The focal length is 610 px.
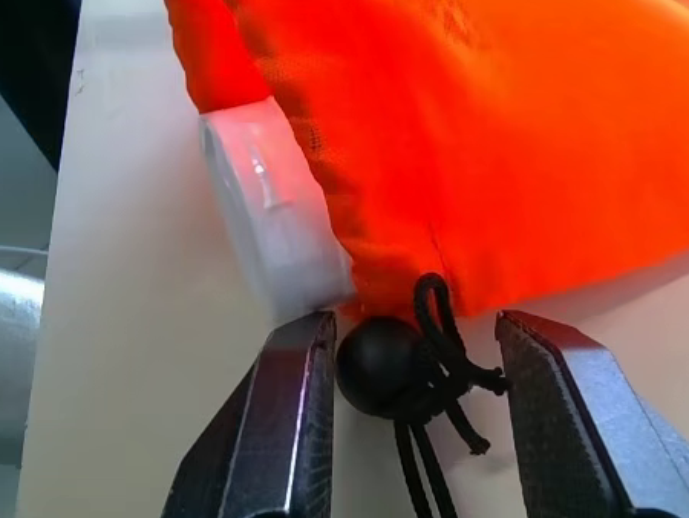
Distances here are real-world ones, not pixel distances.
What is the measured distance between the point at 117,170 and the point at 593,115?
0.113m

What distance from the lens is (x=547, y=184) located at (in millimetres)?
110

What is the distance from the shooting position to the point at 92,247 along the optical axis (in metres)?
0.144

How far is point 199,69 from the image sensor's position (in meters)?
0.120

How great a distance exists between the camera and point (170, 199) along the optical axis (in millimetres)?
149

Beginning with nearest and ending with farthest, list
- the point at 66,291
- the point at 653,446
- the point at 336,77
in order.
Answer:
the point at 653,446 → the point at 336,77 → the point at 66,291

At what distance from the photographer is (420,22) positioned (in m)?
0.102

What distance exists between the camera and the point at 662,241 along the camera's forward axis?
12.1 cm

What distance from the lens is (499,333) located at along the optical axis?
0.096 m

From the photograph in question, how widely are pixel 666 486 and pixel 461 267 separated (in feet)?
0.175

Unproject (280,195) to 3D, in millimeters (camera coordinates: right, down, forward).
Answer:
(-11, -11, 105)

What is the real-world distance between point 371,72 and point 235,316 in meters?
0.058

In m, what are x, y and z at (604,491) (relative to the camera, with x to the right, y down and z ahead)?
(0.026, 0.023, 0.058)

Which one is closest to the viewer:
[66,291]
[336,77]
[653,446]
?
[653,446]

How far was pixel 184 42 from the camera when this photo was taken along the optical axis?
0.119 metres

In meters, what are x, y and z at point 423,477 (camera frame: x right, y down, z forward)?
(0.014, 0.038, 0.105)

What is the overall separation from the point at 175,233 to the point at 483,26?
0.266ft

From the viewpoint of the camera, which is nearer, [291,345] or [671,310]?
[291,345]

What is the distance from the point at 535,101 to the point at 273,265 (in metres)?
0.054

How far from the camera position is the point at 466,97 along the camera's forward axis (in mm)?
103

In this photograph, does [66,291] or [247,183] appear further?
[66,291]

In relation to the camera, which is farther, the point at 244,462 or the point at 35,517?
the point at 35,517

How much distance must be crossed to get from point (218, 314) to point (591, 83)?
87 millimetres
